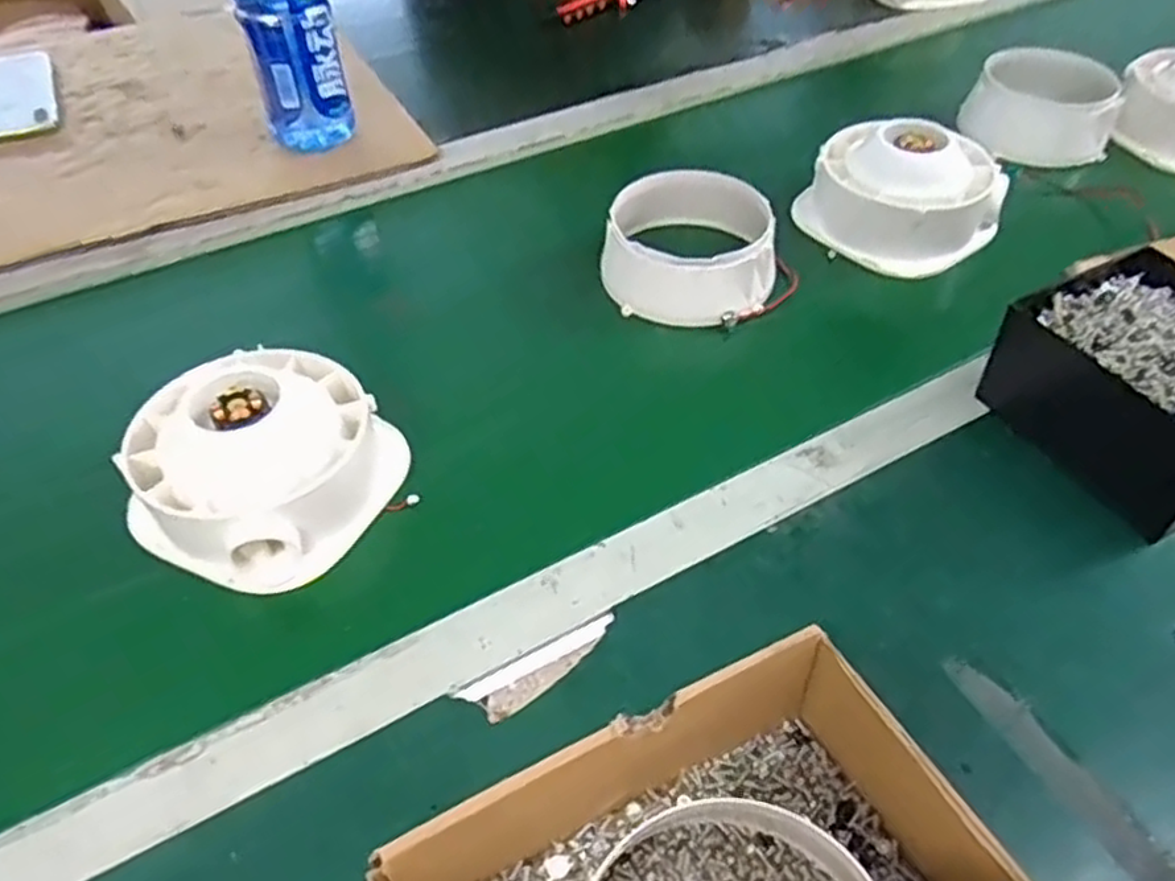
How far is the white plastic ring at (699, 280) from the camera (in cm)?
62.0
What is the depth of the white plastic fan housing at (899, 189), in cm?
65.5
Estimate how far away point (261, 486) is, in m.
0.44
